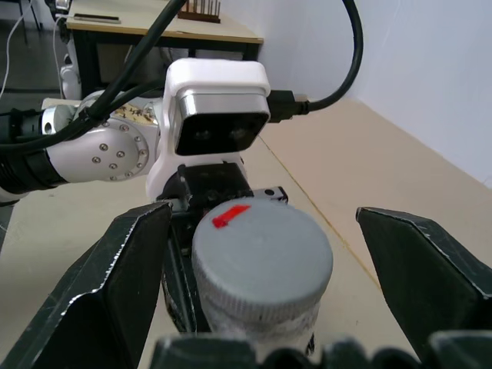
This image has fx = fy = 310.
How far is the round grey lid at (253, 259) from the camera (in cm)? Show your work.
Actual size ≈ 4.4 cm
Edge pixels: (192, 257), (332, 262)
Size in the image = √((332 − 192)² + (262 − 257)²) = 140 px
Distance = focal length × actual size ÷ size in the image = 310 × 4.4 ÷ 140 = 9.7 cm
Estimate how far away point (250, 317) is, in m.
0.084
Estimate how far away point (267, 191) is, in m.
0.176
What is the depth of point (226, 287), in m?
0.084
